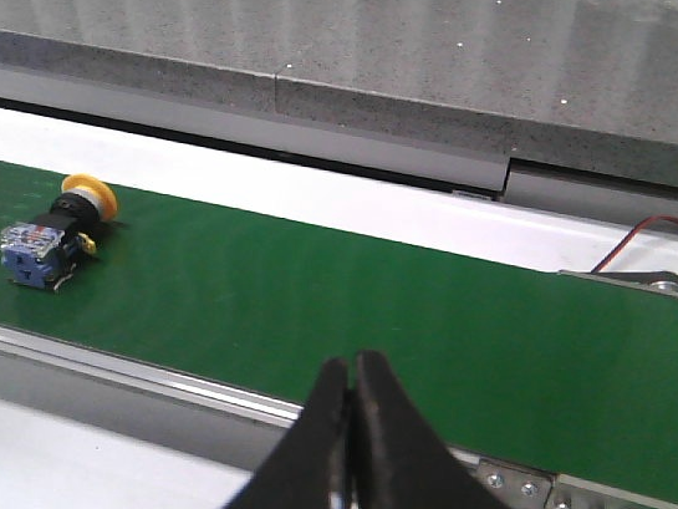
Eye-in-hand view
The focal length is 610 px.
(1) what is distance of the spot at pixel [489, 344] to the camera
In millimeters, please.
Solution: 349mm.
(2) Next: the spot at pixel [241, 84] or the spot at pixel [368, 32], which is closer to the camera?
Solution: The spot at pixel [241, 84].
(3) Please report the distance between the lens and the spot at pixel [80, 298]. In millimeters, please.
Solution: 367mm.
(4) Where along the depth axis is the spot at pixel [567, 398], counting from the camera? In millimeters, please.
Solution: 321mm.
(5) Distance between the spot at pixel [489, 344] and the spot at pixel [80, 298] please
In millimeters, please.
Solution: 240mm.
